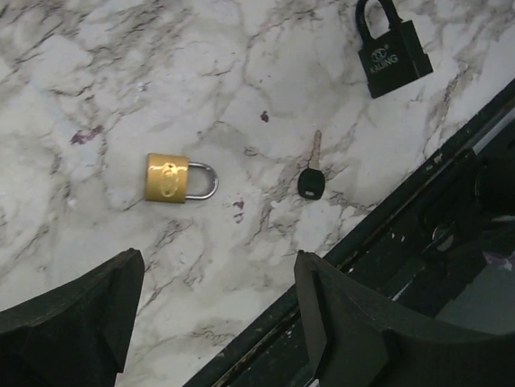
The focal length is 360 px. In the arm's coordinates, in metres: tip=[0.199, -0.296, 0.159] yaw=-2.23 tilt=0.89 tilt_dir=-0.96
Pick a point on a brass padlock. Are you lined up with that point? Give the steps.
Brass padlock: pixel (165, 180)
Where the gripper would land if it went straight down: (163, 233)
Gap right in the picture ≈ 0.000 m
Gap up in the picture ≈ 0.042 m
Picture right, in the arm's axes = (cos(yaw), sin(yaw)) = (cos(-2.23), sin(-2.23)) = (-0.612, -0.790)
Picture up, in the arm's axes = (-sin(yaw), cos(yaw)) = (0.790, -0.612)
Move = gap right × picture right + gap up × picture up = 0.000 × (-0.612, -0.790) + 0.042 × (0.790, -0.612) = (0.033, -0.026) m
Goal = tip + move = (0.199, -0.296) + (0.033, -0.026) = (0.232, -0.322) m
Length of the move = √(0.033² + (-0.026)²) = 0.042 m
Lined up (within 0.02 m)? 0.042 ≥ 0.02, so no
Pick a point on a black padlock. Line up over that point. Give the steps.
Black padlock: pixel (395, 60)
Where the gripper would land if it went straight down: (163, 233)
Gap right in the picture ≈ 0.190 m
Gap up in the picture ≈ 0.147 m
Picture right, in the arm's axes = (cos(yaw), sin(yaw)) = (cos(-2.23), sin(-2.23)) = (-0.612, -0.790)
Picture up, in the arm's axes = (-sin(yaw), cos(yaw)) = (0.790, -0.612)
Move = gap right × picture right + gap up × picture up = 0.190 × (-0.612, -0.790) + 0.147 × (0.790, -0.612) = (0.000, -0.240) m
Goal = tip + move = (0.199, -0.296) + (0.000, -0.240) = (0.199, -0.536) m
Length of the move = √(0.000² + (-0.240)²) = 0.240 m
Already lined up (within 0.02 m)? 0.240 ≥ 0.02, so no
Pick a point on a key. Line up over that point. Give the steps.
Key: pixel (313, 180)
Where the gripper would land if it went straight down: (163, 233)
Gap right in the picture ≈ 0.135 m
Gap up in the picture ≈ 0.045 m
Picture right, in the arm's axes = (cos(yaw), sin(yaw)) = (cos(-2.23), sin(-2.23)) = (-0.612, -0.790)
Picture up, in the arm's axes = (-sin(yaw), cos(yaw)) = (0.790, -0.612)
Move = gap right × picture right + gap up × picture up = 0.135 × (-0.612, -0.790) + 0.045 × (0.790, -0.612) = (-0.047, -0.134) m
Goal = tip + move = (0.199, -0.296) + (-0.047, -0.134) = (0.152, -0.430) m
Length of the move = √((-0.047)² + (-0.134)²) = 0.142 m
Already lined up (within 0.02 m)? 0.142 ≥ 0.02, so no
